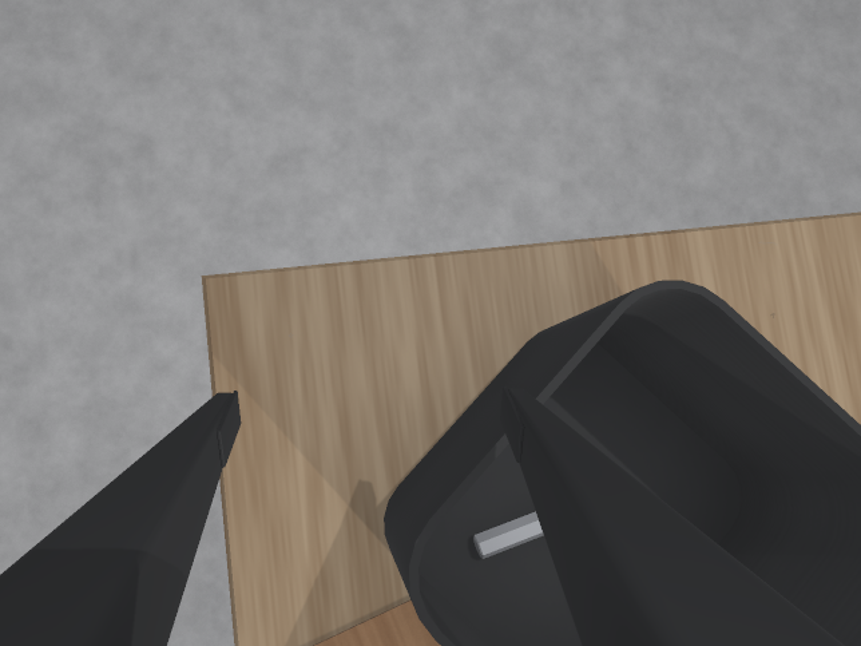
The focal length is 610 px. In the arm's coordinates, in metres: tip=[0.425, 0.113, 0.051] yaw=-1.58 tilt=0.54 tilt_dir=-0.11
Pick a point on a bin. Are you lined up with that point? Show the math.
Bin: pixel (673, 434)
Where the gripper would land: (357, 411)
Gap right in the picture ≈ 0.128 m
Gap up in the picture ≈ -0.012 m
Picture right, in the arm's axes = (cos(yaw), sin(yaw)) = (cos(-1.58), sin(-1.58)) = (-0.009, -1.000)
Picture up, in the arm's axes = (-sin(yaw), cos(yaw)) = (1.000, -0.009)
Move = gap right · picture right + gap up · picture up = 0.128 · (-0.009, -1.000) + (-0.012) · (1.000, -0.009) = (-0.013, -0.128) m
Target = tip + move = (0.425, 0.113) + (-0.013, -0.128) = (0.412, -0.015) m
Distance to move = √((-0.013)² + (-0.128)²) = 0.129 m
Lined up (within 0.02 m)? 0.129 ≥ 0.02, so no
